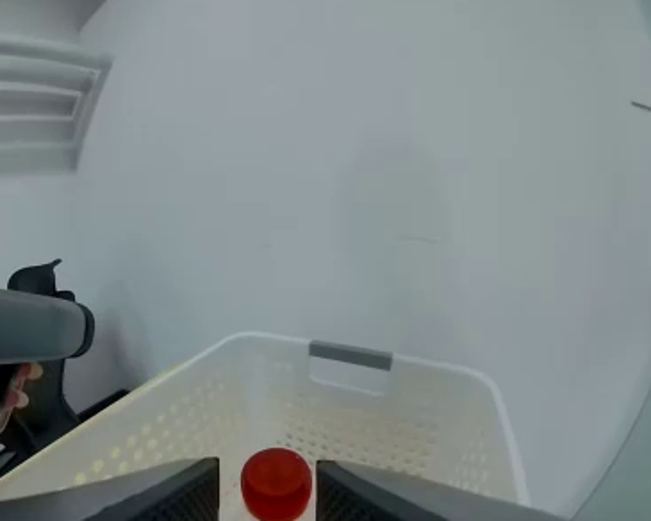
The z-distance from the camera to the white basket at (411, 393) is 23 cm.
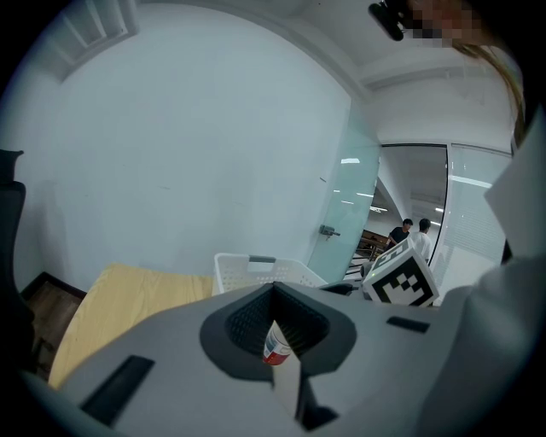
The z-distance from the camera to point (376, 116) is 139 cm.
